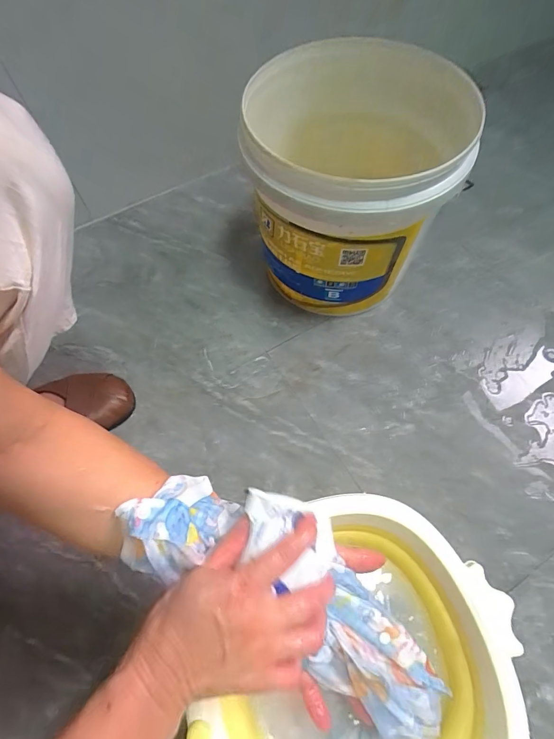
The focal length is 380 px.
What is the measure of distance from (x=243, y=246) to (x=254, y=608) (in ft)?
1.735

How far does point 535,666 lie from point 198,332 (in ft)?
1.836

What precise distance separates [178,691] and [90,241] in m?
0.633

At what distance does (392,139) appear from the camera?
21.18 inches

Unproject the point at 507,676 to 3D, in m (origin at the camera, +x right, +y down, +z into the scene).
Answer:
(0.191, 0.255, 0.314)

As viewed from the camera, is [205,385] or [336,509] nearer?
[336,509]

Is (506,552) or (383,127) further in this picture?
(383,127)

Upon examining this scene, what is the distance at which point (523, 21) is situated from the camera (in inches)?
32.42

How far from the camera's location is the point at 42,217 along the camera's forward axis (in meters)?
0.229

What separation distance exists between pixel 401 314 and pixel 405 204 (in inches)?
8.71

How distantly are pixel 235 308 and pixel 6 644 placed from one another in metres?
0.490

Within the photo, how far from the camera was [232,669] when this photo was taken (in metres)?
0.237

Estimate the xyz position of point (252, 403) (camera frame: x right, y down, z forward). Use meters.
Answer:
(-0.034, 0.047, 0.520)

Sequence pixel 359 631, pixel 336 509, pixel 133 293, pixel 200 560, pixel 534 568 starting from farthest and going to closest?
1. pixel 133 293
2. pixel 534 568
3. pixel 336 509
4. pixel 359 631
5. pixel 200 560

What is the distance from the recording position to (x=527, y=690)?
380 mm

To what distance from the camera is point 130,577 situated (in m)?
0.435

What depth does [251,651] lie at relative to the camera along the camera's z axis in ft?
0.792

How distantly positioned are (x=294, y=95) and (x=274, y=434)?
1.448ft

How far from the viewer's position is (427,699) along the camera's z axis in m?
0.310

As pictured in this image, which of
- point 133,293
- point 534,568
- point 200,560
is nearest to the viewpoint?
point 200,560

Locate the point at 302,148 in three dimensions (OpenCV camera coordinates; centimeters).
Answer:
(3.9, -34.4, 58.7)

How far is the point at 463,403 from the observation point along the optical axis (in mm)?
515
